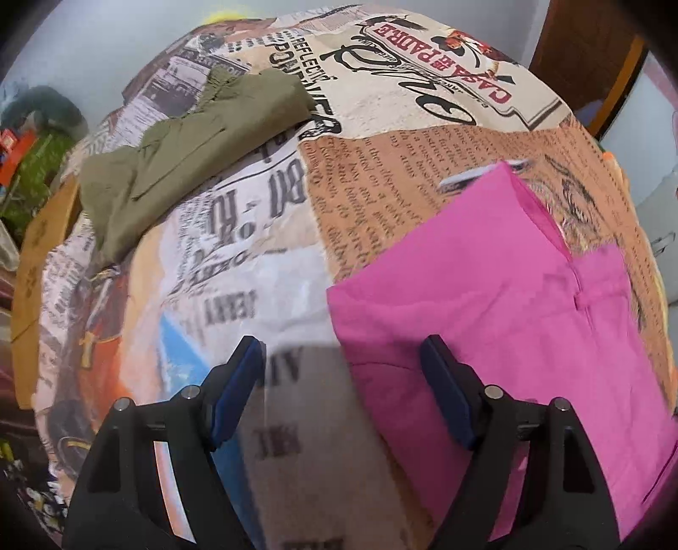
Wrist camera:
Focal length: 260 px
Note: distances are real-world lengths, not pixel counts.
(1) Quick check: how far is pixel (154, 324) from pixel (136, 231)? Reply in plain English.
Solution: The distance is about 12.6cm.
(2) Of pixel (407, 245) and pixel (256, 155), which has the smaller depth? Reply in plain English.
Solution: That's pixel (407, 245).
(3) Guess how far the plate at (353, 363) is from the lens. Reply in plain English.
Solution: The camera can't see the plate from here.
